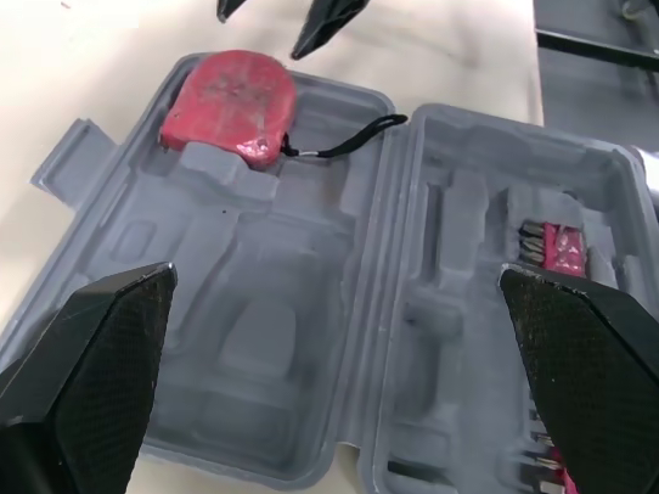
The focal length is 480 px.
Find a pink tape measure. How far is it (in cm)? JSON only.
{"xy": [231, 99], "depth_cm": 24.3}
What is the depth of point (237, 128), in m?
0.23
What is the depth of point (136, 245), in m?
0.20
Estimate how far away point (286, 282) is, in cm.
20.1
